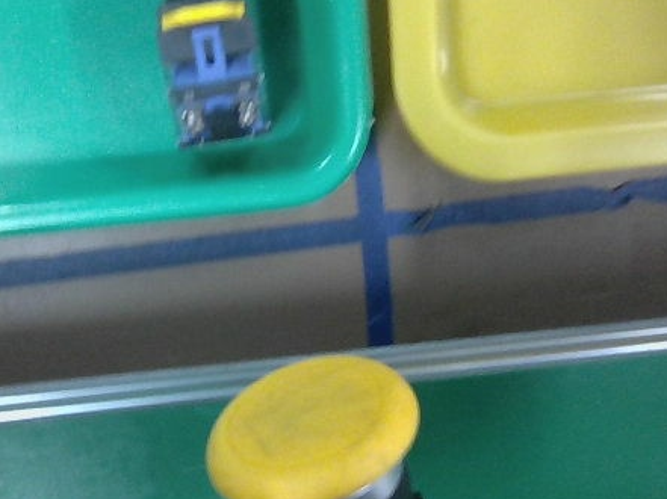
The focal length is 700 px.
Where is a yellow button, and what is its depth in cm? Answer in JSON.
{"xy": [321, 427], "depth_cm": 14.5}
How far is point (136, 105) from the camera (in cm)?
24.2
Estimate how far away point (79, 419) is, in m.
0.199
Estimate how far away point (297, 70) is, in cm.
24.1
